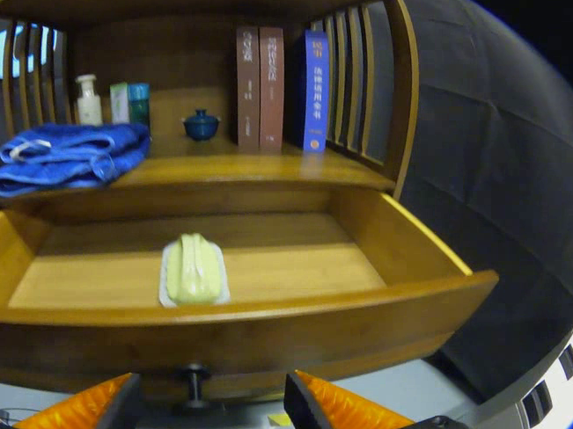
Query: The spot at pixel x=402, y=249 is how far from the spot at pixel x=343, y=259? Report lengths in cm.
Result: Roughly 9.4cm.
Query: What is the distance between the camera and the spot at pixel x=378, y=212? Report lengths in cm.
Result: Approximately 37.5cm.
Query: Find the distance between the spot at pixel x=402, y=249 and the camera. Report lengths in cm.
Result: Its depth is about 32.6cm.
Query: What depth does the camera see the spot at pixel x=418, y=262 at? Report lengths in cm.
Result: Looks like 29.5cm.
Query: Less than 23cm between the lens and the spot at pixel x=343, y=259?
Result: no
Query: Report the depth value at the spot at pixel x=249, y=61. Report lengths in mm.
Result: Around 413mm.
